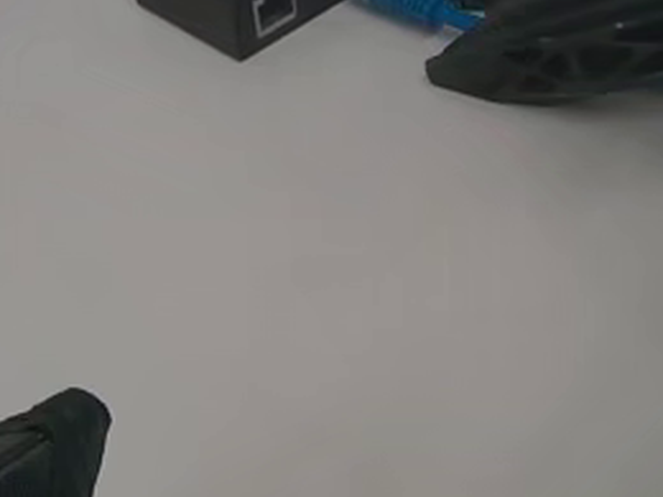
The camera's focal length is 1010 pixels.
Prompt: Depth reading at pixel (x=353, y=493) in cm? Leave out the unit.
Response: 16.8

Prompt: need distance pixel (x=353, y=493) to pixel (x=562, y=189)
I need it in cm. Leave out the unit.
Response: 9.0

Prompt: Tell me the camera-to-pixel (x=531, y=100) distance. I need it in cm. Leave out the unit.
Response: 24.1

